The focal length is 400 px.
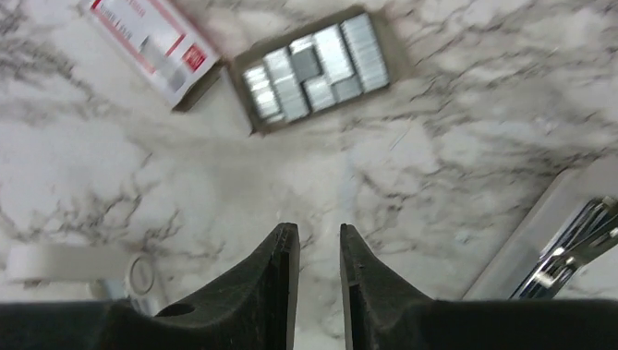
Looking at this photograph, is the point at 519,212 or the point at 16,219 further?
the point at 16,219

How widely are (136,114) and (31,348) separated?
21.2 centimetres

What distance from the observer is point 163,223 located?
237 millimetres

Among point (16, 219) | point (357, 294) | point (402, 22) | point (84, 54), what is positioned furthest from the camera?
point (16, 219)

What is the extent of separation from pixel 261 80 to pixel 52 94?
0.409 feet

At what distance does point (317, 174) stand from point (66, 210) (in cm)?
15.4

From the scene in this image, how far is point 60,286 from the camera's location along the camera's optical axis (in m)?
0.26

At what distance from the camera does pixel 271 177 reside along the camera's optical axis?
0.719 feet

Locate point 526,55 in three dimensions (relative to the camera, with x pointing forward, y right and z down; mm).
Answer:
(184, 103, -56)

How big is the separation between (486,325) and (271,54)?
185 millimetres

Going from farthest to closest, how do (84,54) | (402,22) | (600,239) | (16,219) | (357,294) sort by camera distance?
(16,219), (84,54), (402,22), (600,239), (357,294)

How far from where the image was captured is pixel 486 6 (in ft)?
0.60

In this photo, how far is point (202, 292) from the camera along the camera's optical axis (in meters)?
0.09

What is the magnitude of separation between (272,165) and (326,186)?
31mm

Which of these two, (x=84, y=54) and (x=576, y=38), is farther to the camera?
(x=84, y=54)

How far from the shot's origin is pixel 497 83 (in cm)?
18.8

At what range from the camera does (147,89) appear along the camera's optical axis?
0.22m

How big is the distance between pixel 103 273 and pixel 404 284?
0.17 m

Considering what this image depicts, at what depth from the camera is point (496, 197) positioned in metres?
0.20

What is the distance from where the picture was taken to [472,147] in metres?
0.20

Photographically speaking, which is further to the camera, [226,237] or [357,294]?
[226,237]

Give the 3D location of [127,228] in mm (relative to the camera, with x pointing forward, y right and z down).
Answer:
(242, -107, 32)

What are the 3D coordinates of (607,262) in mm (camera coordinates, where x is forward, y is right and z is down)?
(195, 154, 45)
